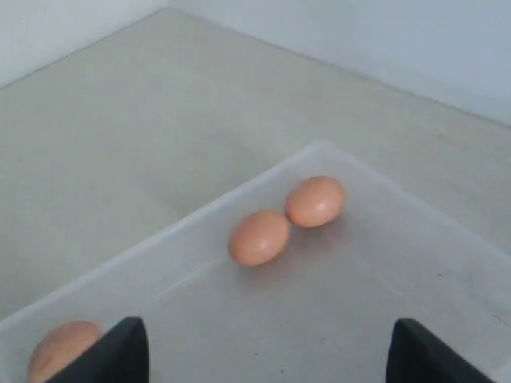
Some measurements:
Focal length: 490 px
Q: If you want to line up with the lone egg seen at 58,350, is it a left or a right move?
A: Left.
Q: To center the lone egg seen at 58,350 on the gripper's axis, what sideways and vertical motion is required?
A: Left by 14.5 cm, down by 13.3 cm.
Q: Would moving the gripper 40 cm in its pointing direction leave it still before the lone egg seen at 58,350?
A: No.
